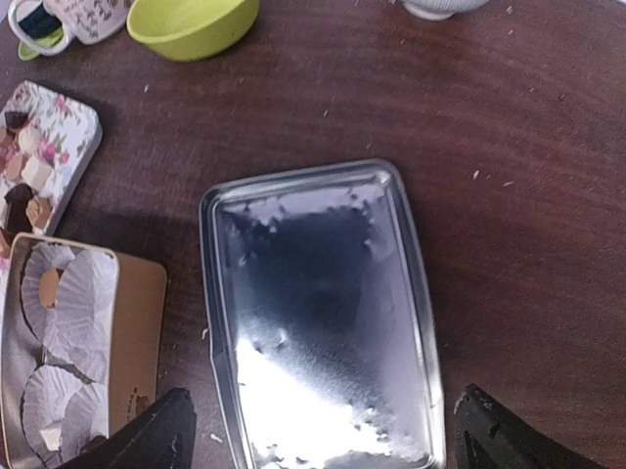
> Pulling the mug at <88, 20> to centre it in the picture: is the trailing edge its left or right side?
Left
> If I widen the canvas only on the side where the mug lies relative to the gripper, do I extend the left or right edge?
Left
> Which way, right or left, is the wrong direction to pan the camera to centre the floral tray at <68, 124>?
Right
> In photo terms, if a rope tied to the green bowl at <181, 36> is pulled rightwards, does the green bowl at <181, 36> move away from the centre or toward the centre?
Toward the centre
